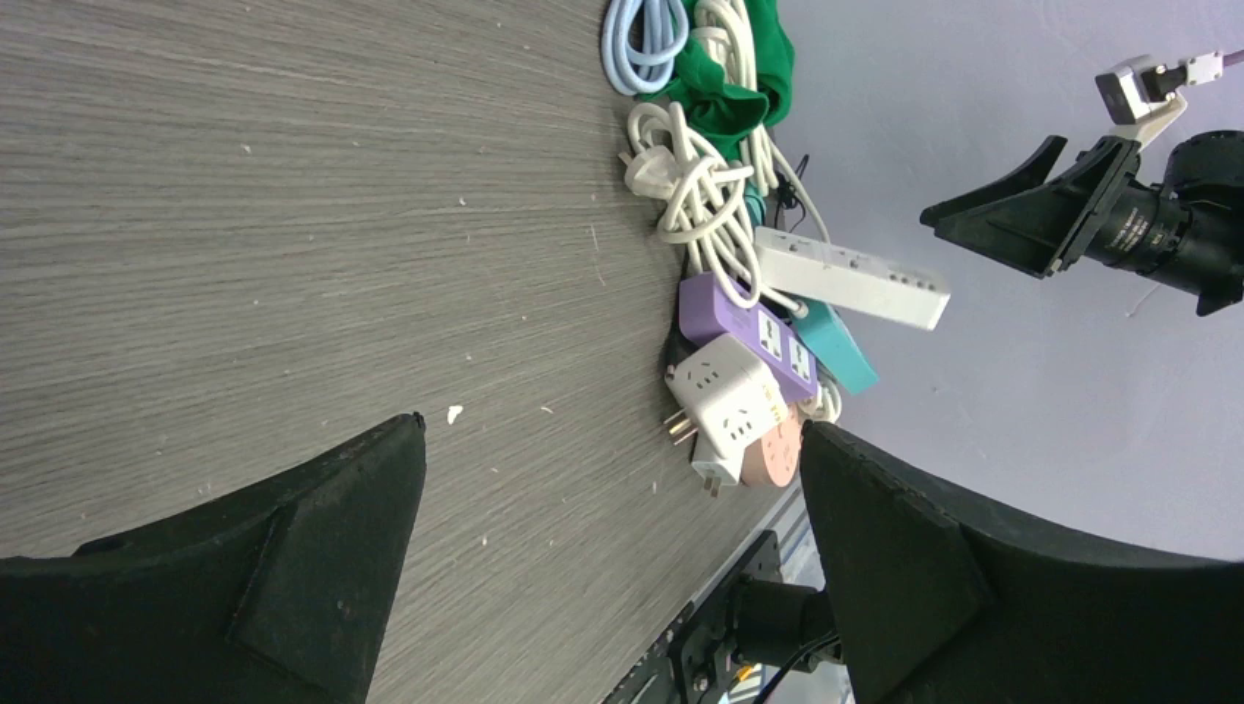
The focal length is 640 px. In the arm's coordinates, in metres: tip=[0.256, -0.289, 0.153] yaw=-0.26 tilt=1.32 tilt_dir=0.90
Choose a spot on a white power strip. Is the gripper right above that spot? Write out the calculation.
White power strip: pixel (817, 270)
Where the gripper would land: (284, 452)
Gap right in the picture ≈ 0.338 m
Gap up in the picture ≈ 0.153 m
Picture right, in the arm's axes = (cos(yaw), sin(yaw)) = (cos(-0.26), sin(-0.26)) = (0.966, -0.257)
Picture up, in the arm's axes = (-sin(yaw), cos(yaw)) = (0.257, 0.966)
Move = gap right · picture right + gap up · picture up = 0.338 · (0.966, -0.257) + 0.153 · (0.257, 0.966) = (0.366, 0.061) m
Target = tip + move = (0.256, -0.289) + (0.366, 0.061) = (0.622, -0.228) m
Distance to move = √(0.366² + 0.061²) = 0.371 m
Lined up (within 0.02 m)? 0.371 ≥ 0.02, so no
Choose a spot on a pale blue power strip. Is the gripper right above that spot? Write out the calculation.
Pale blue power strip: pixel (822, 330)
Where the gripper would land: (284, 452)
Gap right in the picture ≈ 0.409 m
Gap up in the picture ≈ 0.125 m
Picture right, in the arm's axes = (cos(yaw), sin(yaw)) = (cos(-0.26), sin(-0.26)) = (0.966, -0.257)
Picture up, in the arm's axes = (-sin(yaw), cos(yaw)) = (0.257, 0.966)
Move = gap right · picture right + gap up · picture up = 0.409 · (0.966, -0.257) + 0.125 · (0.257, 0.966) = (0.427, 0.016) m
Target = tip + move = (0.256, -0.289) + (0.427, 0.016) = (0.683, -0.273) m
Distance to move = √(0.427² + 0.016²) = 0.427 m
Lined up (within 0.02 m)? 0.427 ≥ 0.02, so no
